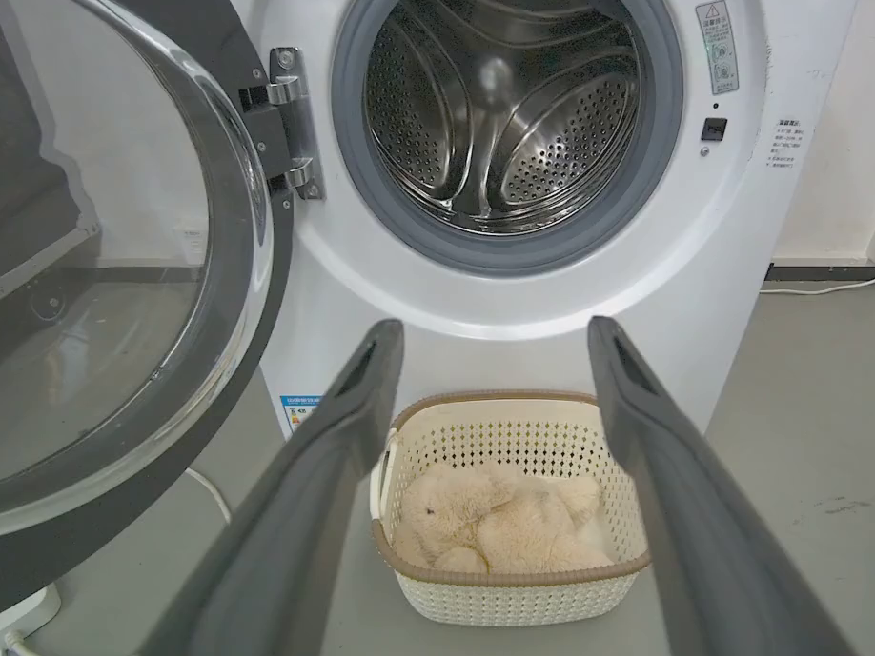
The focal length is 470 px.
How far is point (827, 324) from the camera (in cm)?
102.3
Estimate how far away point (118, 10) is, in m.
0.249
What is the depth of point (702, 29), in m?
0.412
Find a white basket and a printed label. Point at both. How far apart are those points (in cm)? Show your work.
White basket: pixel (534, 429), depth ≈ 62.8 cm
Printed label: pixel (712, 10), depth ≈ 40.5 cm
Gap across the image ≈ 45.6 cm
Depth gap = 62.8 - 40.5 = 22.3 cm
Total distance = sqrt(gap across the image^2 + depth gap^2) = sqrt(45.6^2 + 22.3^2) = 50.8 cm
